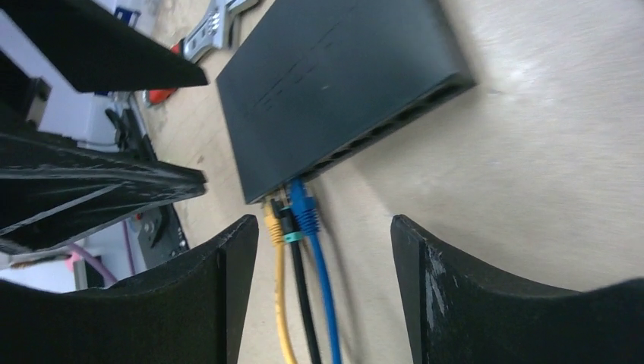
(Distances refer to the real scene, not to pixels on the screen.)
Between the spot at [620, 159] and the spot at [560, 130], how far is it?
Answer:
2.0 cm
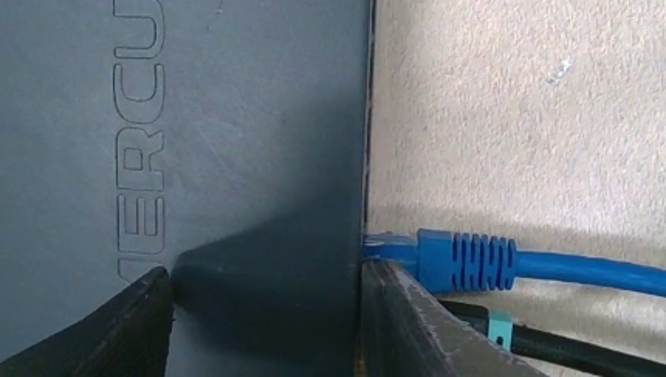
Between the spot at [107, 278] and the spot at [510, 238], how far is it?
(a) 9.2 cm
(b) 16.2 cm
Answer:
a
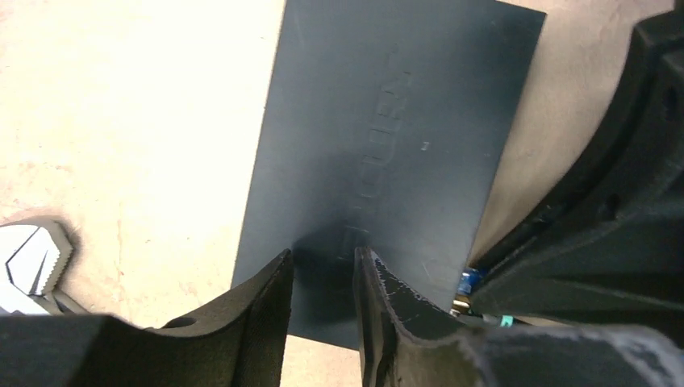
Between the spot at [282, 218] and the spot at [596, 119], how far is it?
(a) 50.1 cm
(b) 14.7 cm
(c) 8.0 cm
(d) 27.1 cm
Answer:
b
